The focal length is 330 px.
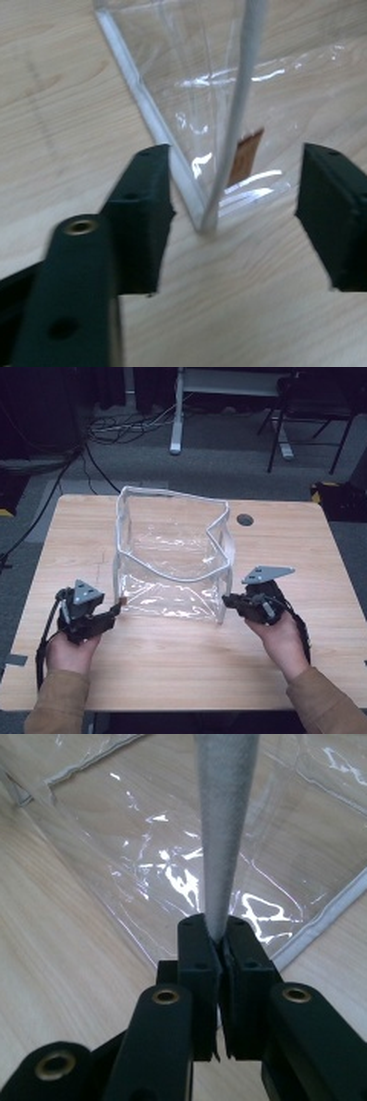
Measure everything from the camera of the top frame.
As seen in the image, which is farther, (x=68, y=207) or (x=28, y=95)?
(x=28, y=95)

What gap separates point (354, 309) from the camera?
0.149 metres

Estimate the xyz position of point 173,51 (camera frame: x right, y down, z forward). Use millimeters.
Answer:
(-7, -96, 243)

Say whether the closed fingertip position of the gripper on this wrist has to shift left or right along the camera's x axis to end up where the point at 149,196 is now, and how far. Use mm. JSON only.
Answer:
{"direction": "left", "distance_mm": 24}

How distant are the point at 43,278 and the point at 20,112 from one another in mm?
181

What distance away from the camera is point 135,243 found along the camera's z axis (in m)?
0.083

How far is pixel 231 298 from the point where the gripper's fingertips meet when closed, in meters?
0.076

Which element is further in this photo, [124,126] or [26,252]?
[124,126]

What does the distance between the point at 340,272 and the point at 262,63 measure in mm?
191

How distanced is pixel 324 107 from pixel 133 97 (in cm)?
12.7

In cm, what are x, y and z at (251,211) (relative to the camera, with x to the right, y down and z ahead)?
(3.7, 1.5, 17.7)

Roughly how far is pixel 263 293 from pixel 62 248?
111 millimetres

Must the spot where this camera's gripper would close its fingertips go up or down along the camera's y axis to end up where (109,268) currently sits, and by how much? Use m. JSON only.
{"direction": "down", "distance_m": 0.021}

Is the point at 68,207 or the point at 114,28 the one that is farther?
the point at 114,28

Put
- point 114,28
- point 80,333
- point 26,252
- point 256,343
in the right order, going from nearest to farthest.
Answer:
point 80,333, point 256,343, point 26,252, point 114,28

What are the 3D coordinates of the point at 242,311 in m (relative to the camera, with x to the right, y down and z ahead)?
(0.027, 0.059, 0.151)

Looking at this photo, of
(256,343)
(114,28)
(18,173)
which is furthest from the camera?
(114,28)

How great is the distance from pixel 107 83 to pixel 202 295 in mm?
152

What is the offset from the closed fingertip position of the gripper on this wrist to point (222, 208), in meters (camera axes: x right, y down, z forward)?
(0.006, 0.018, 0.072)

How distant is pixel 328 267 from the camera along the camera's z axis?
0.088 m

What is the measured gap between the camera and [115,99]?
22.0cm

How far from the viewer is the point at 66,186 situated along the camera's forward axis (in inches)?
7.45

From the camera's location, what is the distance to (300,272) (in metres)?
0.159

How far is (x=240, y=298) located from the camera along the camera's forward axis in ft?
0.504

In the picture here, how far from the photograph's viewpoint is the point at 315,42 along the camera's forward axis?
0.812 ft

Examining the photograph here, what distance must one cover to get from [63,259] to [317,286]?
129mm

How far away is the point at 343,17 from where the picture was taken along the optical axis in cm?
26.3
